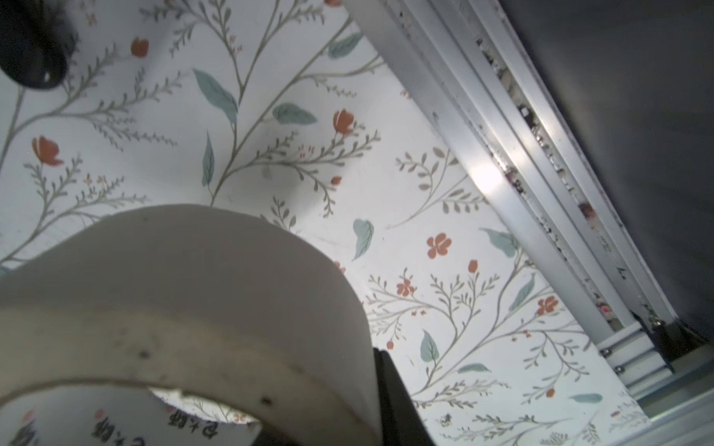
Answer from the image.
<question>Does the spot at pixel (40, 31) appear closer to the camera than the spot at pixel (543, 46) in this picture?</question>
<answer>yes</answer>
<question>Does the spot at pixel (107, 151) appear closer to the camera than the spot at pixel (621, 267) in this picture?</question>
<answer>yes</answer>
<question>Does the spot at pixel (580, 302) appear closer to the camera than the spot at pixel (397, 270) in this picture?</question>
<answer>no</answer>
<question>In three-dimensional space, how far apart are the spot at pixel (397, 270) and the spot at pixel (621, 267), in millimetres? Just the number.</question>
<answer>229</answer>
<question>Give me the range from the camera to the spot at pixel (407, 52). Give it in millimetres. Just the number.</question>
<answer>151</answer>
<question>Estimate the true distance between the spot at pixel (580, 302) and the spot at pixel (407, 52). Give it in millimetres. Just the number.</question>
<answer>234</answer>
